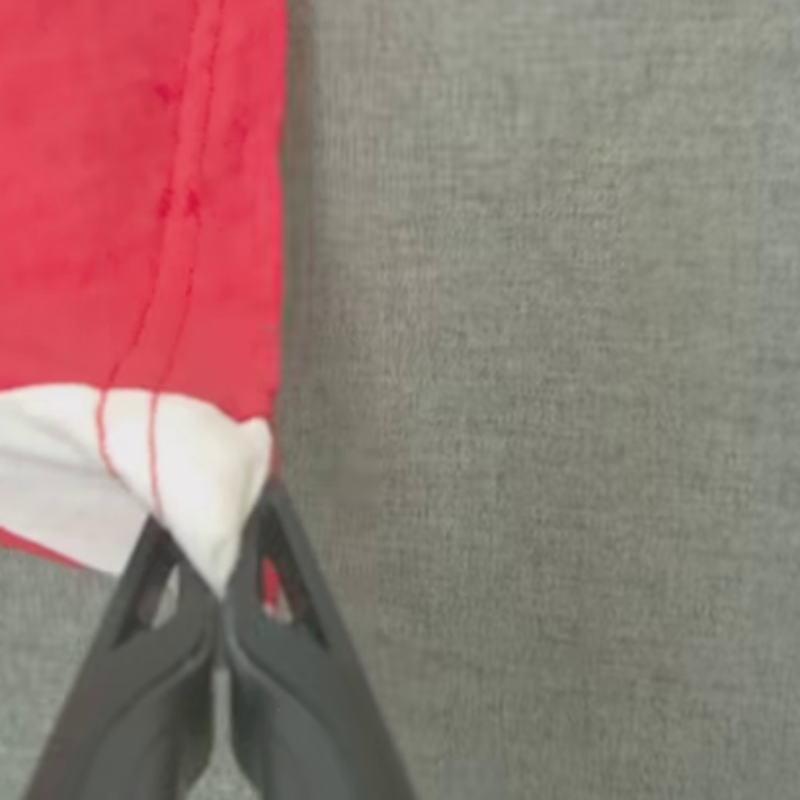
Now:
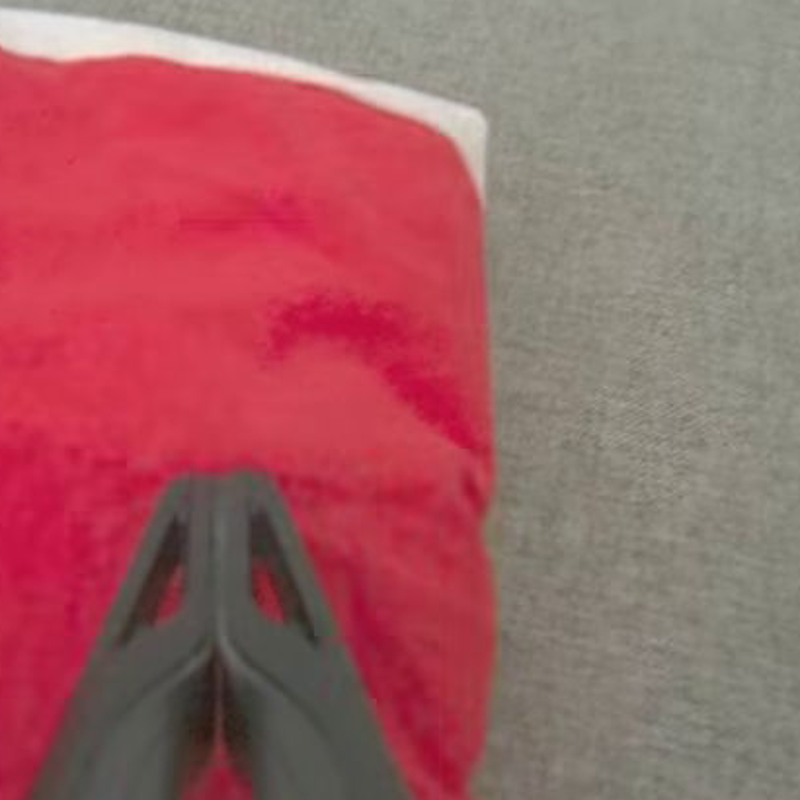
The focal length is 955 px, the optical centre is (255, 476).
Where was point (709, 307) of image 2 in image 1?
out of view
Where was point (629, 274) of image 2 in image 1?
out of view
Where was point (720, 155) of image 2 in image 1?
out of view
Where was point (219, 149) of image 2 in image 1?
out of view
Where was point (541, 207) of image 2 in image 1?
out of view
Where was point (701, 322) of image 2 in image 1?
out of view
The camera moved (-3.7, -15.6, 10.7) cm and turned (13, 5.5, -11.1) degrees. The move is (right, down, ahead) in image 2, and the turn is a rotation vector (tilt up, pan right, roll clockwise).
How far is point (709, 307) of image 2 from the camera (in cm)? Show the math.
In image 1: out of view, so can't triangulate
Depth ≈ 16.7 cm
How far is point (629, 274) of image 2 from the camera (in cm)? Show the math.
In image 1: out of view, so can't triangulate
Depth ≈ 17.2 cm
